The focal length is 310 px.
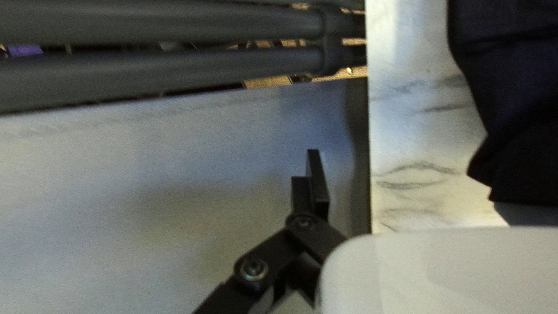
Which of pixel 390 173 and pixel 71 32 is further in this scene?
pixel 390 173

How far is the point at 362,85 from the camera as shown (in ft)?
0.919

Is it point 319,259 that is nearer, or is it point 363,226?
point 319,259

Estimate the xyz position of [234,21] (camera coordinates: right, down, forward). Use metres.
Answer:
(-0.025, -0.077, 0.169)

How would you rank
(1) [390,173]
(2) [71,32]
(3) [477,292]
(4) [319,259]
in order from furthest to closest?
1. (1) [390,173]
2. (2) [71,32]
3. (4) [319,259]
4. (3) [477,292]

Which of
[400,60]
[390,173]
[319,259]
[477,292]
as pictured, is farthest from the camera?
[390,173]

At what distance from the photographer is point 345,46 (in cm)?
23.7

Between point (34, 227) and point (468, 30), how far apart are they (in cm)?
22.7

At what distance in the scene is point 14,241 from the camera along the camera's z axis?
0.128m

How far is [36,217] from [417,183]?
21.9 centimetres

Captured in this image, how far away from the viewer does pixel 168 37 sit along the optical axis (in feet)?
0.489

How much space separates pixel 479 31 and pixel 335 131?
0.121 meters

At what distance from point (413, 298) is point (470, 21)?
0.161 meters

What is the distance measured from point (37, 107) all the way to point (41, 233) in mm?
53

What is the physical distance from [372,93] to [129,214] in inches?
6.94

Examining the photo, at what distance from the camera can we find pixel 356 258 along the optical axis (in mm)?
72

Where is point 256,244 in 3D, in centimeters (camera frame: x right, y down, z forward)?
(-1.6, 5.5, 21.6)

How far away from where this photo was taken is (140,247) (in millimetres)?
163

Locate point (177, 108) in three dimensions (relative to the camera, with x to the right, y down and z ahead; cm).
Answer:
(-5.5, -3.0, 16.7)

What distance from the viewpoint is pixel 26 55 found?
11.8 cm

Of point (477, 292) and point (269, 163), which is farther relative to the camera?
point (269, 163)

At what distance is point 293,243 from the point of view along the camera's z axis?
9.9 centimetres

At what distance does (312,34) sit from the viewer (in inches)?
8.31
